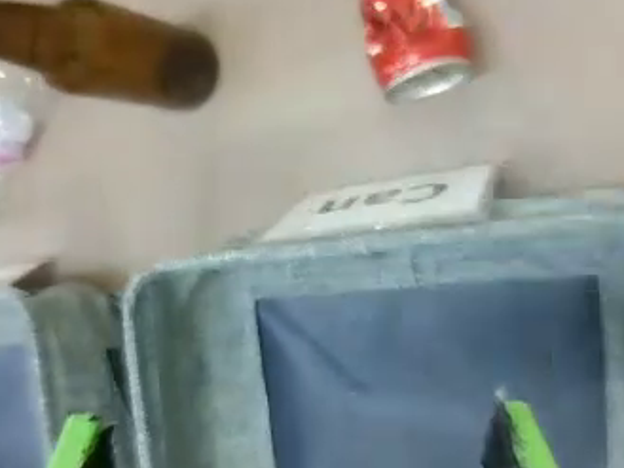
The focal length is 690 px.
When you look at this picture and think about how far things are from the camera, which would you say is nearer, the point at [621, 444] or the point at [27, 366]?
the point at [621, 444]
Let me check the distance from the point at [101, 209] to the point at [27, 366].
150 millimeters
What's the z-distance of the point at [289, 127] from the camera?
409 millimeters
How far is the point at [389, 175] beyond the point at [609, 271] as seen from the camera?
62 millimeters
Can you tell how far the point at [598, 304] is from the camera?
332 millimeters
Tell me how far into the scene the point at [101, 209] sits, measured from the camera.
473 millimeters
need distance the point at [598, 304] to the point at [389, 175]
135 millimeters
Please give distance of the point at [289, 127] from the point at [621, 444].
262 millimeters
